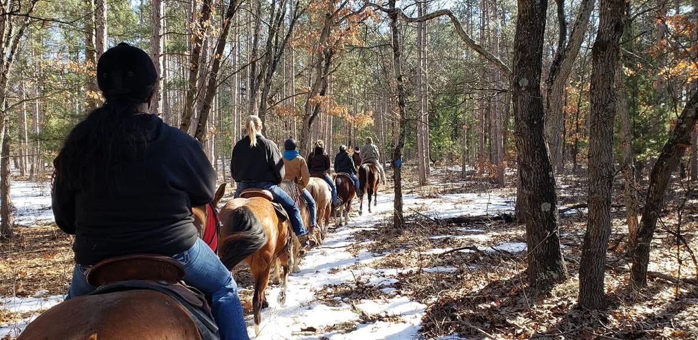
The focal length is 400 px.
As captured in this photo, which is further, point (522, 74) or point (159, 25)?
point (159, 25)

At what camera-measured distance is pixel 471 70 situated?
13.5 m

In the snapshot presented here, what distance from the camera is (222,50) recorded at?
6.84 meters

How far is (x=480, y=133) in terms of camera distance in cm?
2442

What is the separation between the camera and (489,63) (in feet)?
58.1

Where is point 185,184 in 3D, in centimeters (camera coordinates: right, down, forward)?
(-84, 8, 205)

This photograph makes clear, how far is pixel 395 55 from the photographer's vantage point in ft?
30.3

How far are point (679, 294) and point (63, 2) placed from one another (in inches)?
520

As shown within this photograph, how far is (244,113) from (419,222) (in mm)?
26406

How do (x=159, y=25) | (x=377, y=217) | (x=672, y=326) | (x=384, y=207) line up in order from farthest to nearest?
1. (x=384, y=207)
2. (x=377, y=217)
3. (x=159, y=25)
4. (x=672, y=326)

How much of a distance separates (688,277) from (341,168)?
9158 millimetres

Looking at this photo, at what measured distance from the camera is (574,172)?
25578 mm

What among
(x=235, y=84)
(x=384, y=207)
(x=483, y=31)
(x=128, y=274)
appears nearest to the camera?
(x=128, y=274)

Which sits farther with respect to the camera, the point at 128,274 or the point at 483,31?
the point at 483,31

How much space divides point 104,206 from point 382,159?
32671 mm

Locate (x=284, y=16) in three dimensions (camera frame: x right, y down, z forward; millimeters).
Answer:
(-2369, -5598, 14500)

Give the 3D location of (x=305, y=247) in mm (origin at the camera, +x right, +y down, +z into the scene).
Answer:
(-976, 1737, 8945)

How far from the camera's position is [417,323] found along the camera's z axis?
4516 mm

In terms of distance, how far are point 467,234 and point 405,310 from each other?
437cm

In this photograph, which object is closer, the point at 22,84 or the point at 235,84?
the point at 22,84

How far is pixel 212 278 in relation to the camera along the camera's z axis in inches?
92.7

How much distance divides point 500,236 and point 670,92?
4.99 meters

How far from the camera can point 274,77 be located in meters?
25.7
